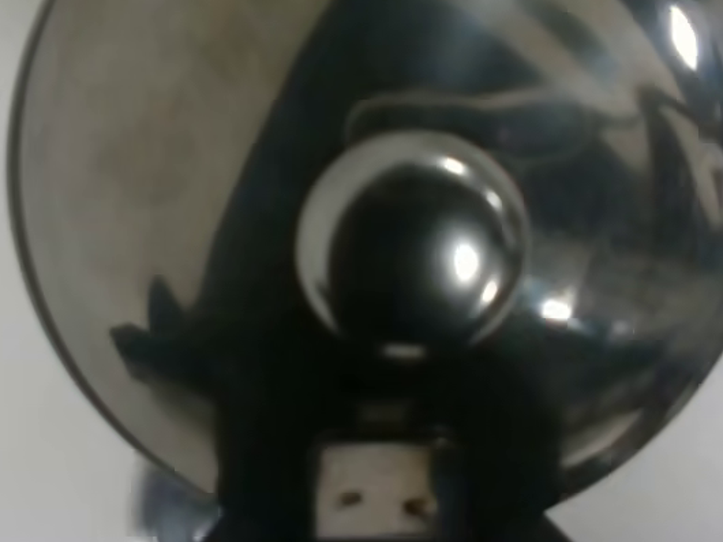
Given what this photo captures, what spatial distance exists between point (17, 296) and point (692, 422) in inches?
9.34

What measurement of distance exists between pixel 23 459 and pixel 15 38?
159 mm

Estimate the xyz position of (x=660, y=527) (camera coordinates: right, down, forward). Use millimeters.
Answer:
(92, 79, 259)

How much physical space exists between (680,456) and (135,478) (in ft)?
0.628

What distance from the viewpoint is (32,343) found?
313 mm

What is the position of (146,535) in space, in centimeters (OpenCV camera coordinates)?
(-8.1, 10.0, 31.7)

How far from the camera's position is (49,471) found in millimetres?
323

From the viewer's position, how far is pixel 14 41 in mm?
286

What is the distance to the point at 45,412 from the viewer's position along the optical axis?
0.318m

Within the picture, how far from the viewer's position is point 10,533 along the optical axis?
1.100 feet

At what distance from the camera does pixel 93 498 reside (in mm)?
320

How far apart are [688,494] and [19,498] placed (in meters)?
0.247

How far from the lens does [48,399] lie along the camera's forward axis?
31.6 cm

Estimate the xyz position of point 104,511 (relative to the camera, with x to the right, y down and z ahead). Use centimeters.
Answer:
(-9.8, 9.2, 32.0)

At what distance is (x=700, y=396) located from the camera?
0.811ft

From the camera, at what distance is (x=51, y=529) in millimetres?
329

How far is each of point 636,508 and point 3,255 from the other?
9.30 inches
